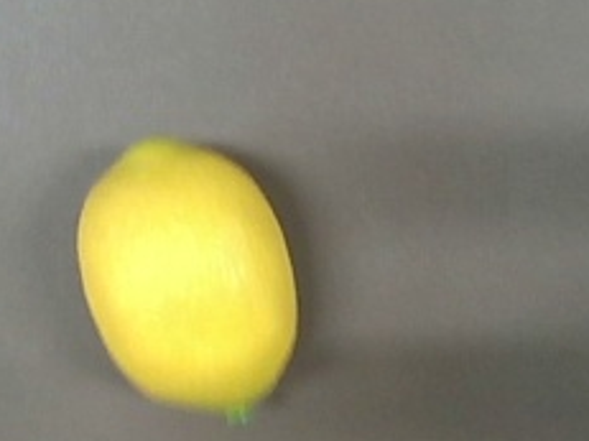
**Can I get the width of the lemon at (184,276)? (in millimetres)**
65 millimetres

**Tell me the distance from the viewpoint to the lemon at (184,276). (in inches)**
11.1 inches

